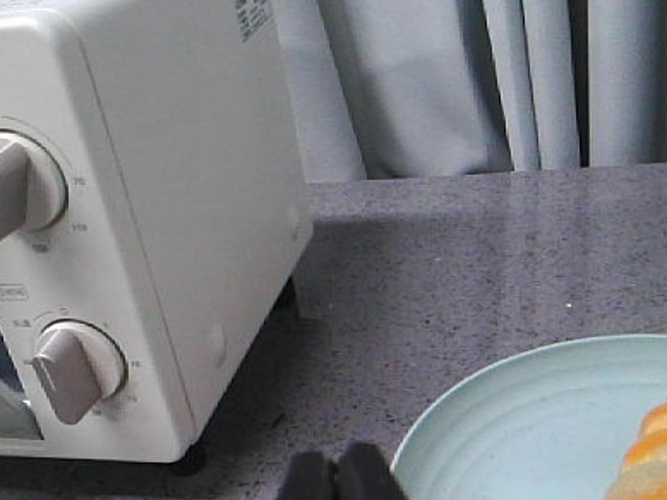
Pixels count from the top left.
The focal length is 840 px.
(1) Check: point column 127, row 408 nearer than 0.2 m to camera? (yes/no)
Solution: No
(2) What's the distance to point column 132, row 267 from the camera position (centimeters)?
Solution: 30.3 cm
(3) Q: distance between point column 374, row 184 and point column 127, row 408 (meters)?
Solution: 0.356 m
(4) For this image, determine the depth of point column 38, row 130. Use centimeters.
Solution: 28.3 cm
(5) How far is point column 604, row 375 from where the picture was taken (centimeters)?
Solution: 37.1 cm
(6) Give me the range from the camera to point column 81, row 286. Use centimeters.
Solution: 30.7 cm
